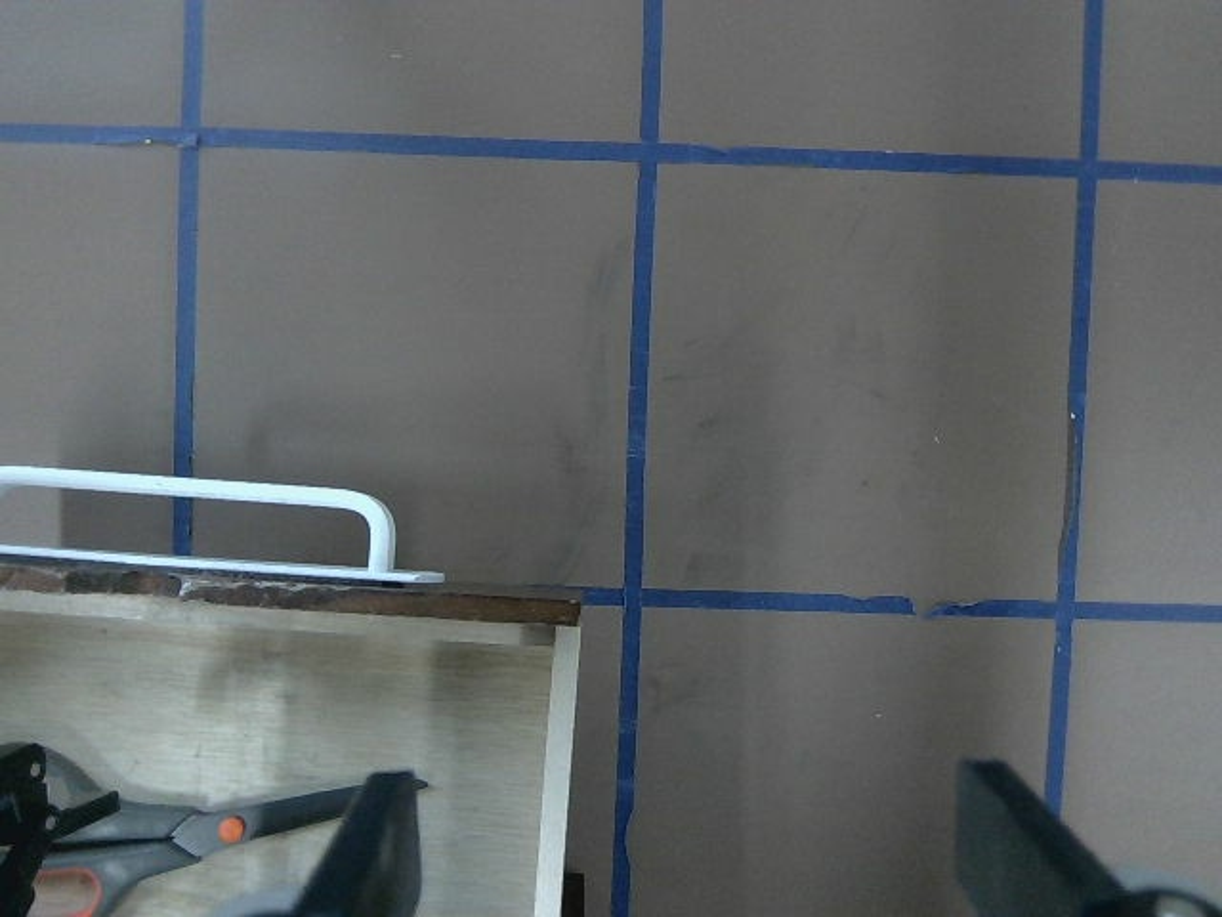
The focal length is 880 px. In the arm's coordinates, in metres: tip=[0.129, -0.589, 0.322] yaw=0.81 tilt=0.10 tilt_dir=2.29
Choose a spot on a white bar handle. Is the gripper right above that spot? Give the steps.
White bar handle: at (14, 476)
Going straight down, the gripper lands at: (635, 568)
Gap right in the image ≈ -0.243 m
Gap up in the image ≈ 0.058 m
Image right, in the arm's axes = (cos(yaw), sin(yaw)) = (cos(0.81), sin(0.81)) = (0.689, 0.724)
Image up, in the arm's axes = (-sin(yaw), cos(yaw)) = (-0.724, 0.689)
Move = gap right × image right + gap up × image up = -0.243 × (0.689, 0.724) + 0.058 × (-0.724, 0.689) = (-0.209, -0.136) m
New position = tip + move = (0.129, -0.589) + (-0.209, -0.136) = (-0.080, -0.725) m
Length of the move = √((-0.209)² + (-0.136)²) = 0.249 m
Lined up (within 0.02 m)? 0.249 ≥ 0.02, so no
